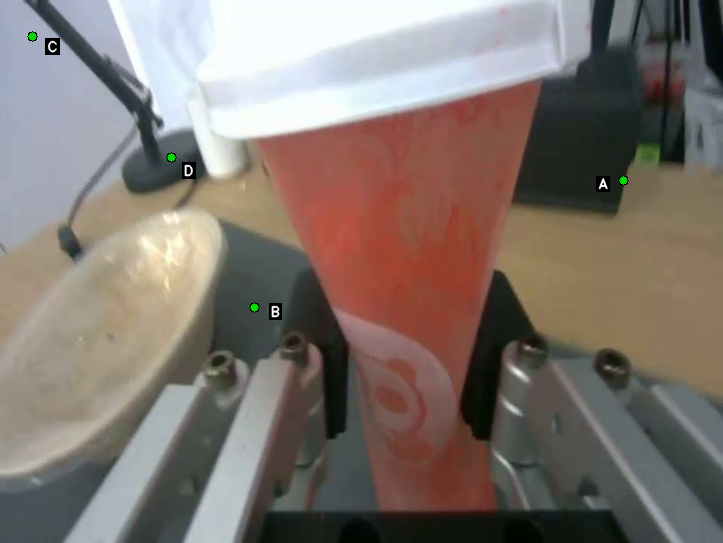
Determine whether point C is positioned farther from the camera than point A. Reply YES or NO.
YES

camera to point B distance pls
Depth: 14.3 in.

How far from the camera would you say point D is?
The camera is 24.3 in from point D.

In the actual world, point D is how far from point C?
Around 18.9 in.

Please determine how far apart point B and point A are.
About 14.6 in.

